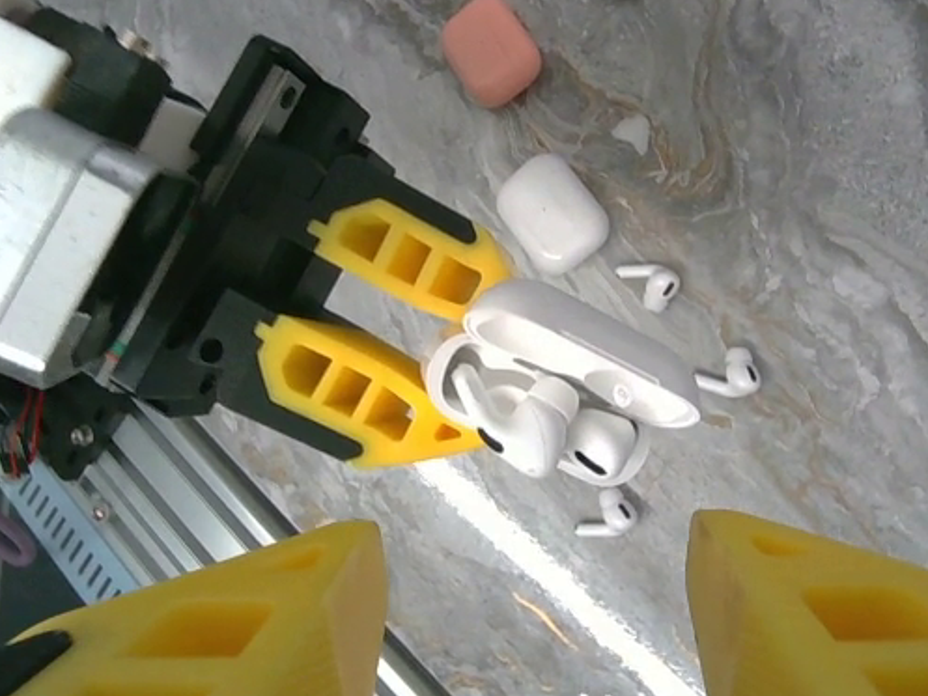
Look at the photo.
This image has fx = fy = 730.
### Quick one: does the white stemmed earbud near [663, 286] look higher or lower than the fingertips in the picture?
higher

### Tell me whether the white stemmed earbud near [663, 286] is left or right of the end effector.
right

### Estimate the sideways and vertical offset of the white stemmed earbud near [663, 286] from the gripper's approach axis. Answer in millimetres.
right by 65 mm and down by 83 mm

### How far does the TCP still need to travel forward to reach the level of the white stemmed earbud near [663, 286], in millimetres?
around 245 mm

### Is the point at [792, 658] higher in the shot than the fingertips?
no

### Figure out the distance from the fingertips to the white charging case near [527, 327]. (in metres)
around 0.068 m

